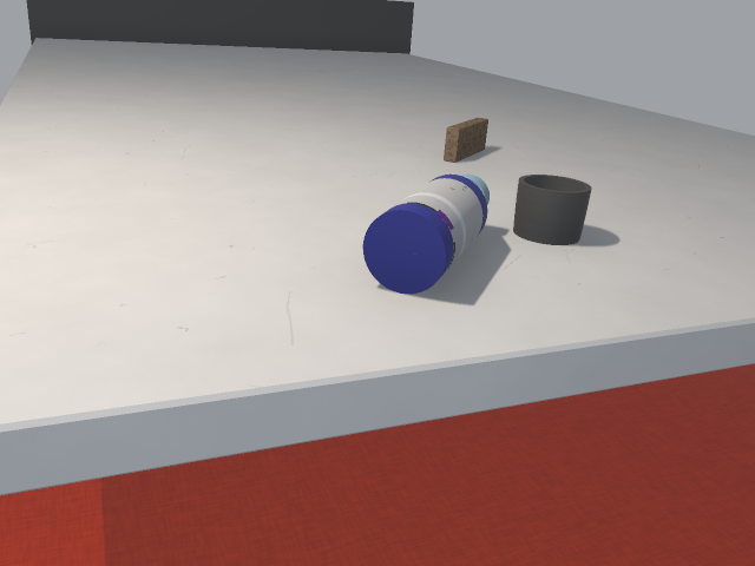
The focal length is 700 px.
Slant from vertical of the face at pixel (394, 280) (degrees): 0
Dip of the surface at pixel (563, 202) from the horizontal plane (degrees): 89
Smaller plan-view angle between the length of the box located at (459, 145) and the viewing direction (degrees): 26
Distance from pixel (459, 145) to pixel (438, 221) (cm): 34.5
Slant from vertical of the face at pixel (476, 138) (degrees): 0
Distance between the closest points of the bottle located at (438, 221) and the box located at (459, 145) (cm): 20.7
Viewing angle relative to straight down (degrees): 68
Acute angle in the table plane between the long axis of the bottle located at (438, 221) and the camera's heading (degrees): 20
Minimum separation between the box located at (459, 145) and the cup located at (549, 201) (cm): 19.4
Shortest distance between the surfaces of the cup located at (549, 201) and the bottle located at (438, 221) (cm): 1.9
